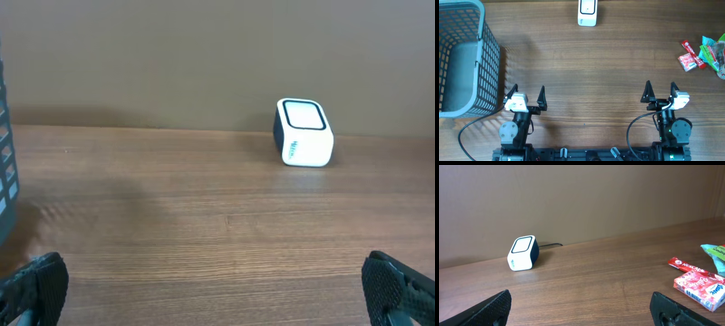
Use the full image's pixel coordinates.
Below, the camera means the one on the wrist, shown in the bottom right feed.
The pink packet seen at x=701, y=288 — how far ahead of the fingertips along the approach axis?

14.5cm

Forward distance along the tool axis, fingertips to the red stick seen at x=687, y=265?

22.5cm

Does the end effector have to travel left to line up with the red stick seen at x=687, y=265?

no

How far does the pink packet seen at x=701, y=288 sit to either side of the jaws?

22.9cm to the right

